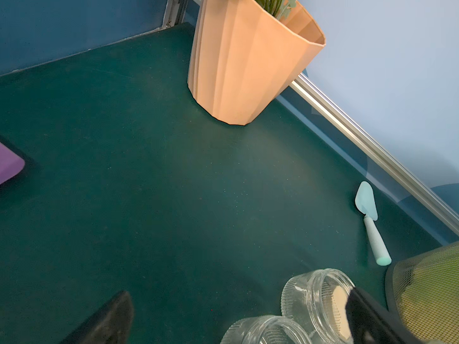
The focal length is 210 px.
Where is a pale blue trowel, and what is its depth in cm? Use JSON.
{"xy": [364, 199], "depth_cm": 48.1}
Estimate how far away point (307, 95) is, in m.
0.479
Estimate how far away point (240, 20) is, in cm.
24.3
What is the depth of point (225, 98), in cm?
33.4
